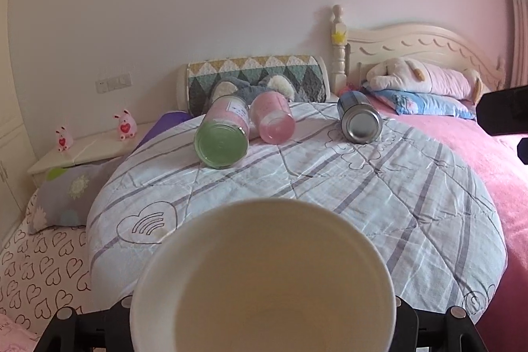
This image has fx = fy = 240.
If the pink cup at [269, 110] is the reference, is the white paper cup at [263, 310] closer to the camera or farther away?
closer

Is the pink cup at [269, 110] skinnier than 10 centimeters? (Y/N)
Y

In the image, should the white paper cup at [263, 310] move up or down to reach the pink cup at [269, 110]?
up

